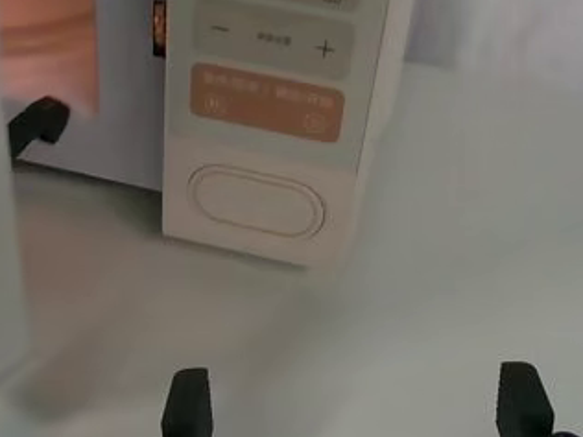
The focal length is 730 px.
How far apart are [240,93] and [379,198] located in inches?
5.29

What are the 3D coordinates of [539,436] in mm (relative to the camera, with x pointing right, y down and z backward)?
(53, 46, -156)

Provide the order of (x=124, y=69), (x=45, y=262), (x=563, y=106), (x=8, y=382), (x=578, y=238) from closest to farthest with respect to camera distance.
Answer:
(x=8, y=382), (x=124, y=69), (x=45, y=262), (x=578, y=238), (x=563, y=106)

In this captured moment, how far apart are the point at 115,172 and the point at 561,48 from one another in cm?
39.9

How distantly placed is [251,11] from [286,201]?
0.261 feet

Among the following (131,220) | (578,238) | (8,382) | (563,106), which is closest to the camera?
(8,382)

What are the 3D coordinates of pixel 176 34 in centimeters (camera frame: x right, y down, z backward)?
(-4.2, -6.8, -26.2)

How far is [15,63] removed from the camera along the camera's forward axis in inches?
14.22

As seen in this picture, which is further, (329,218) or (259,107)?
(329,218)

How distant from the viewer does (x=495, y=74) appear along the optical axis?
0.594 metres

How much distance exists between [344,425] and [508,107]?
29.3 centimetres

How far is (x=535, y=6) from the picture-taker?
0.557 meters

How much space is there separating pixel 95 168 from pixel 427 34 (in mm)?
343

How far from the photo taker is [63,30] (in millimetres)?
390

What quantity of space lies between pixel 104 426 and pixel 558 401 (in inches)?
6.73

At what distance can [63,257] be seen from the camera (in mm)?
320

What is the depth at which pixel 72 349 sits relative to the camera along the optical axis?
0.282 meters

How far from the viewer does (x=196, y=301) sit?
0.309 metres

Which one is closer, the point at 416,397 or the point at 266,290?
the point at 416,397

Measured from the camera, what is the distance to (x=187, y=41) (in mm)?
263

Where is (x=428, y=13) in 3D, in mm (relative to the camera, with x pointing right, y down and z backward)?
(112, -167, -575)

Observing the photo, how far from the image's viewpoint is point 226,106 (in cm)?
27.5

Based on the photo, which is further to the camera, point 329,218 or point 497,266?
point 497,266
